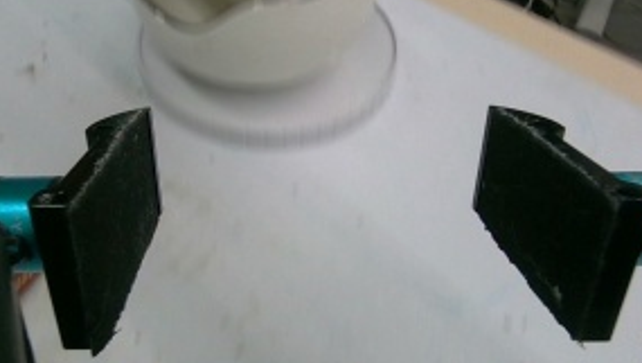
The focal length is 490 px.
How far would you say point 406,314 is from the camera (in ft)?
0.740

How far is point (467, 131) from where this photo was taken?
11.68 inches

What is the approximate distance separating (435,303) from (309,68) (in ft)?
0.435

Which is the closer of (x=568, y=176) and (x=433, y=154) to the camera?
(x=568, y=176)

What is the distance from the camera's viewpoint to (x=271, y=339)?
21.2 cm

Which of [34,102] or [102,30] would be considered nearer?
[34,102]

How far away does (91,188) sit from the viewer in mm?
76

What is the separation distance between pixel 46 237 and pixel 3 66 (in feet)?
0.939

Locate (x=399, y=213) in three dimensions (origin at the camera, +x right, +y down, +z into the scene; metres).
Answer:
(0.040, 0.016, 0.257)

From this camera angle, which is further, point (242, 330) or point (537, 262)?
point (242, 330)

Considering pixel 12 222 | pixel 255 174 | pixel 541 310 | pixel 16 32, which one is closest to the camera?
pixel 12 222

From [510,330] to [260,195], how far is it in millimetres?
133

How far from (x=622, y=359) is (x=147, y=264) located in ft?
0.704

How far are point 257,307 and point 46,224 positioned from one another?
0.522ft

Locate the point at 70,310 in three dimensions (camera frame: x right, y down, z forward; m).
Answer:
(-0.039, 0.020, 0.074)

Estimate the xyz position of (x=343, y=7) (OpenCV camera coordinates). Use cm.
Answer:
(1.0, -8.3, 23.4)

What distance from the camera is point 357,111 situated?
0.927 ft

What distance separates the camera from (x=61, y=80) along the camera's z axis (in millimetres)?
290

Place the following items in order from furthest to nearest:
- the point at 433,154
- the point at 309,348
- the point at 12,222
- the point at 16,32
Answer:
the point at 16,32 > the point at 433,154 > the point at 309,348 > the point at 12,222

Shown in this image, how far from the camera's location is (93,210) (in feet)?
0.251

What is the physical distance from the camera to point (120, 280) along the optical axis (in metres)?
0.087

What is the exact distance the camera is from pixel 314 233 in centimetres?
24.5

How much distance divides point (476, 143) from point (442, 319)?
11.2 cm
